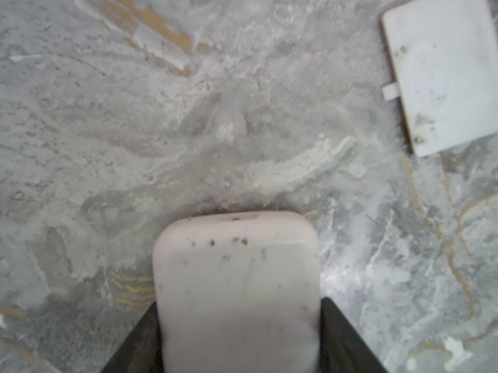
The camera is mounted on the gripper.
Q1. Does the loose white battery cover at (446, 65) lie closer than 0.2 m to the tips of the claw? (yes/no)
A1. Yes

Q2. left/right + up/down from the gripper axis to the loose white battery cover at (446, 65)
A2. Right by 0.071 m / up by 0.078 m

